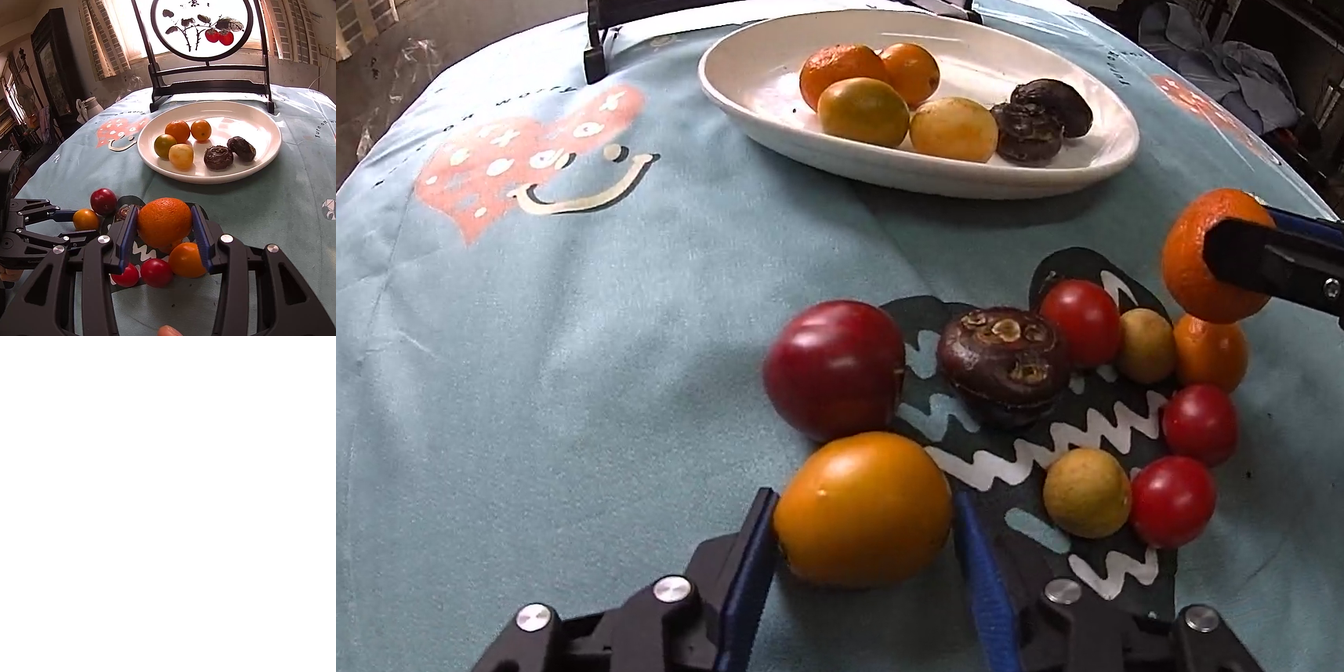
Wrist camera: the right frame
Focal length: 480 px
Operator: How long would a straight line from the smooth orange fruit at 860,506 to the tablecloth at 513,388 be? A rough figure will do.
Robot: about 126mm
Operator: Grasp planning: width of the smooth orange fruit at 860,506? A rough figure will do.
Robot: about 40mm
